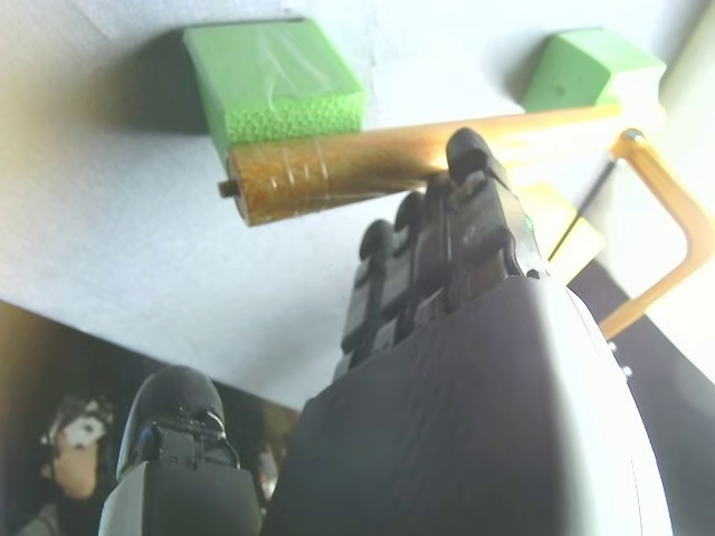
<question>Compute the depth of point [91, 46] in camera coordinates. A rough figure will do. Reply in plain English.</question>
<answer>Maybe 162 millimetres.</answer>
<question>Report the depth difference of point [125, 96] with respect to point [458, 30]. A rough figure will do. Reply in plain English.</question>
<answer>Looks like -52 millimetres.</answer>
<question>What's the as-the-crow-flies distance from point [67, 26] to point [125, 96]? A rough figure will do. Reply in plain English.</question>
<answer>Around 35 millimetres.</answer>
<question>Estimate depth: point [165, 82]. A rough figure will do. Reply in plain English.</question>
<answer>It's about 187 millimetres away.</answer>
